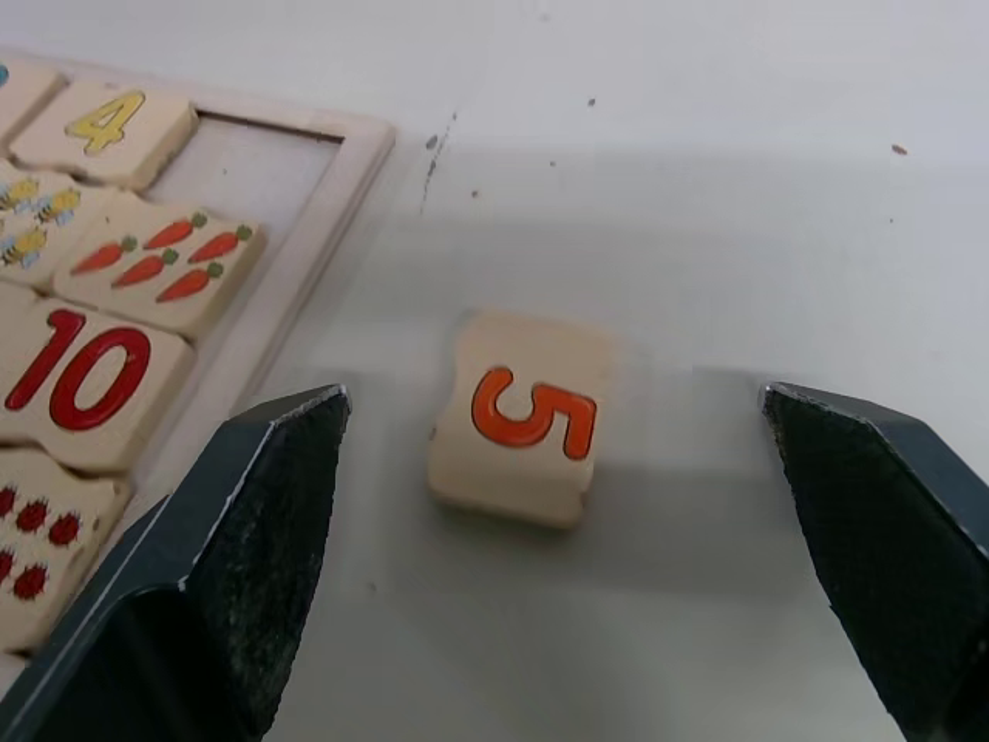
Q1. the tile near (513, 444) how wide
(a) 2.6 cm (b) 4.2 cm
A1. (a) 2.6 cm

